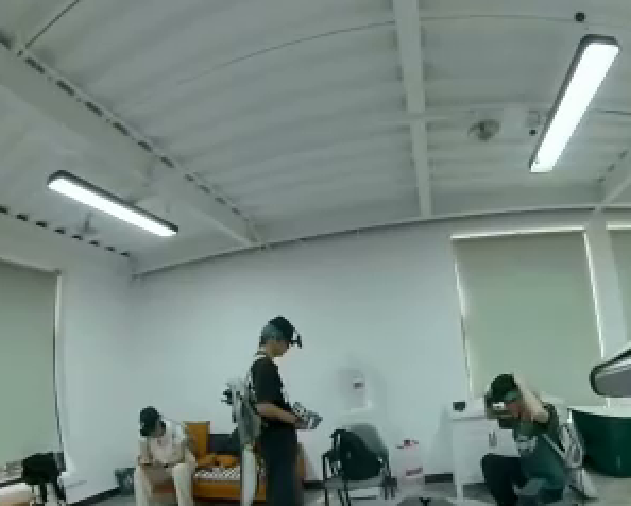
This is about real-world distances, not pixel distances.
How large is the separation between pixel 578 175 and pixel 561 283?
1205 mm

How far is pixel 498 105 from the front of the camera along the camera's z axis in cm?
180.5

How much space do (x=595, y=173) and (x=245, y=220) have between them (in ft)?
12.288

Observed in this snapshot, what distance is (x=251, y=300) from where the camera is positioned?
3897mm

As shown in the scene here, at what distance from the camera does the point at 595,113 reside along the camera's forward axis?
158.1 centimetres

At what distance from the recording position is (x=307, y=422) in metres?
1.897

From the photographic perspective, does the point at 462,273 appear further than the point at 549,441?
Yes

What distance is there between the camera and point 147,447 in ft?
9.117

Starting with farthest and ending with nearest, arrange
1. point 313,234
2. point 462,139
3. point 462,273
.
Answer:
point 313,234, point 462,273, point 462,139

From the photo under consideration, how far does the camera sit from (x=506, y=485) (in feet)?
5.427

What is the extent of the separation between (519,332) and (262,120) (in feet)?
9.986

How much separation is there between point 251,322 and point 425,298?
79.03 inches

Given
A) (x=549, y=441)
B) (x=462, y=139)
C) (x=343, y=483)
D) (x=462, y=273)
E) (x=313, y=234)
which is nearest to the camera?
(x=549, y=441)

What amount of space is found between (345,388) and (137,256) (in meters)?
3.390

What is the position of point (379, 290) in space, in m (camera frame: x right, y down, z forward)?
(0.668, 0.387, 3.421)

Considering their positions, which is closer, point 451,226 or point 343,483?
point 343,483

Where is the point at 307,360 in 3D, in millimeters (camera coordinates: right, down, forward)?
(-129, 1142, 3430)

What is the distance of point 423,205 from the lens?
9.993 ft

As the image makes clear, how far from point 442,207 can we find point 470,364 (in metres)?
1.695

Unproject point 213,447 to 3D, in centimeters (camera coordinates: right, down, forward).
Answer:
(-133.4, 216.5, 345.0)

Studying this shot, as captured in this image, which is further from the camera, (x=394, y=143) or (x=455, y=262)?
(x=455, y=262)

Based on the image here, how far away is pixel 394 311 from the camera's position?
129.54 inches

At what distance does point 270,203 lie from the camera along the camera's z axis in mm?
3470
